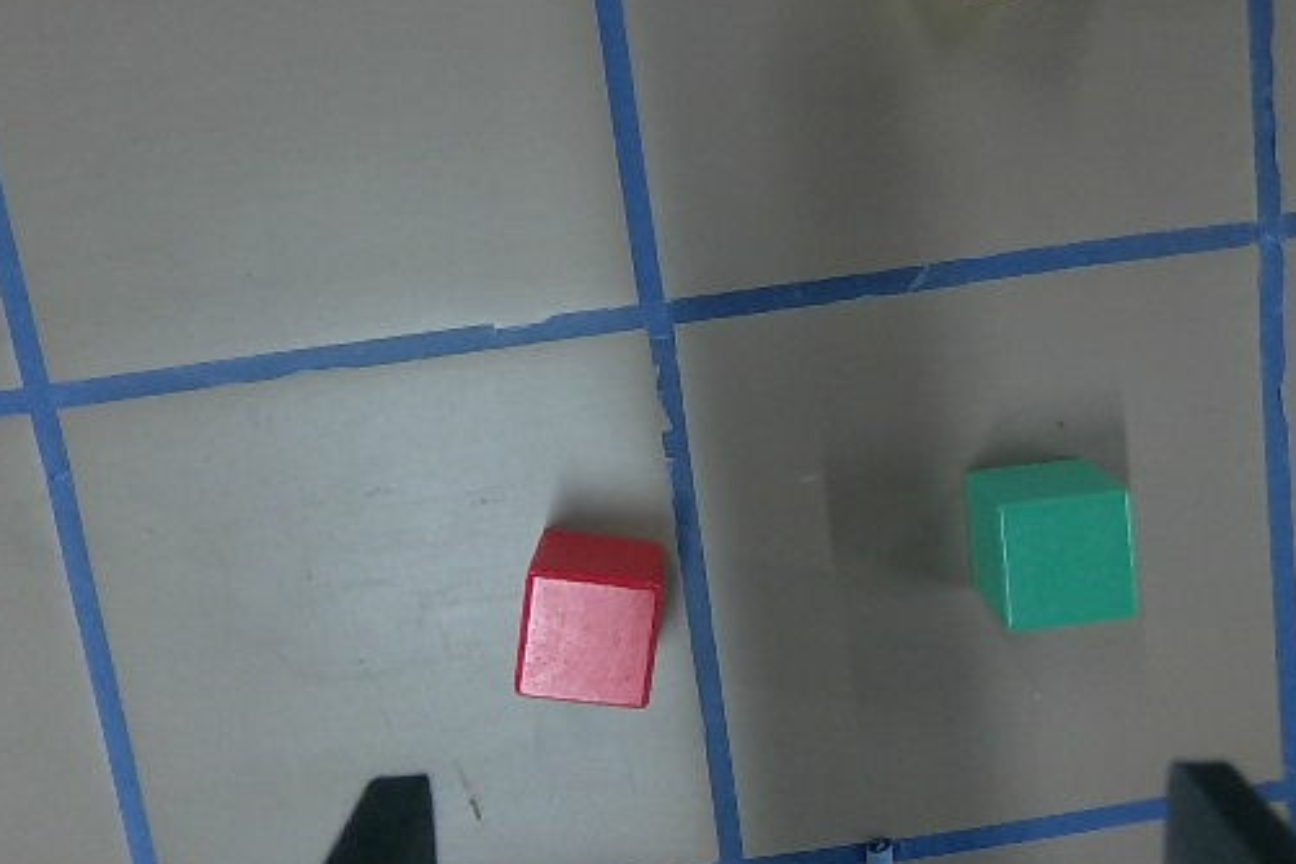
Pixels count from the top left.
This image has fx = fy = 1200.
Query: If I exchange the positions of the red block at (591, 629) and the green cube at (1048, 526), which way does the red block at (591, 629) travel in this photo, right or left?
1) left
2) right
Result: 2
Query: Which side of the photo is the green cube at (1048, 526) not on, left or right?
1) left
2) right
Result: 1
